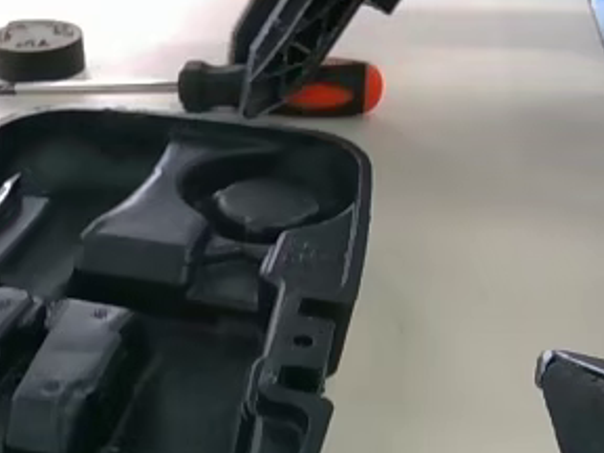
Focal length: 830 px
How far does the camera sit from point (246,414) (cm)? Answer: approx. 18.3 cm
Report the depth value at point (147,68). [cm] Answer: approx. 42.8 cm
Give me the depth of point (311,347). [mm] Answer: approx. 190 mm
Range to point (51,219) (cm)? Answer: approx. 27.9 cm
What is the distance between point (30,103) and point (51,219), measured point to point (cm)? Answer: approx. 13.0 cm
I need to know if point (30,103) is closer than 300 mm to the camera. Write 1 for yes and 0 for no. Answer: 0
